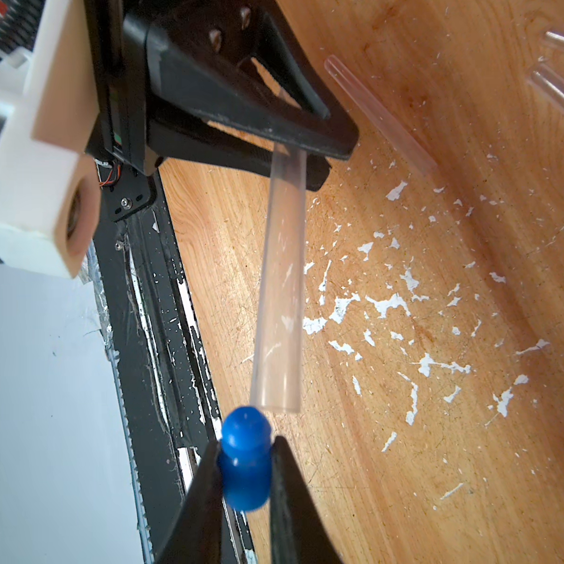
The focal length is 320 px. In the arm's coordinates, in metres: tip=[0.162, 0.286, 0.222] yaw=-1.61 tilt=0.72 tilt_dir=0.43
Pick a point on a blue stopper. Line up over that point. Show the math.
Blue stopper: pixel (246, 461)
Where the gripper would land: (249, 455)
Error right in the picture ≈ 0.004 m
Error up in the picture ≈ 0.002 m
Picture right, in the arm's axes = (cos(yaw), sin(yaw)) = (cos(-1.61), sin(-1.61)) = (-0.039, -0.999)
Picture up, in the arm's axes = (-sin(yaw), cos(yaw)) = (0.999, -0.039)
Move = error right × picture right + error up × picture up = 0.004 × (-0.039, -0.999) + 0.002 × (0.999, -0.039) = (0.002, -0.004) m
New position = tip + move = (0.162, 0.286) + (0.002, -0.004) = (0.164, 0.282) m
Distance to move = √(0.002² + (-0.004)²) = 0.004 m
Lined up before moving (within 0.02 m)? 0.004 < 0.02, so yes
